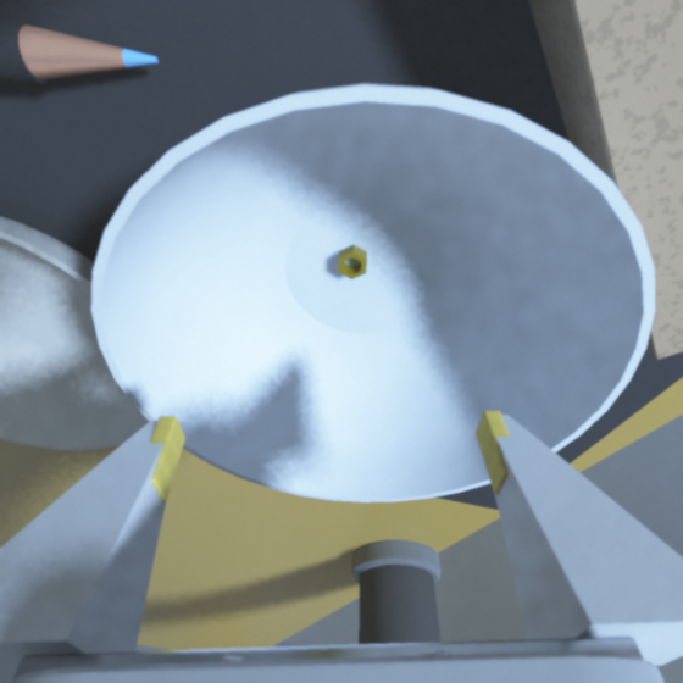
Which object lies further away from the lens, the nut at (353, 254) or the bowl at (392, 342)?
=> Looks like the bowl.
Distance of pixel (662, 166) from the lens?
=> The camera is 12.8 centimeters from pixel (662, 166).
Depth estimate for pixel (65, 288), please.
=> It's roughly 21.5 centimeters from the lens.
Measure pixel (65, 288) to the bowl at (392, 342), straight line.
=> 17.0 centimeters or so.
